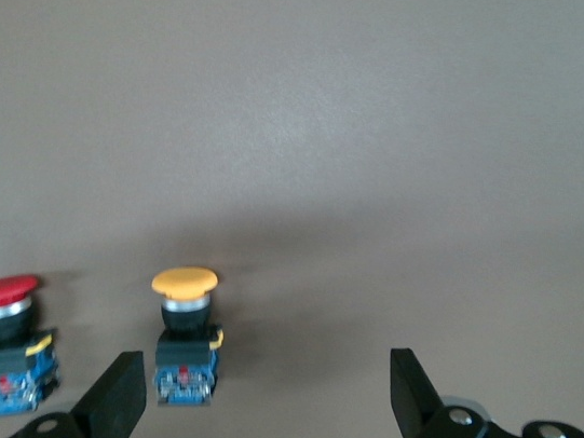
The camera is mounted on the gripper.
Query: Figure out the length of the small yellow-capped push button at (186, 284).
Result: Estimated 3.8 centimetres.
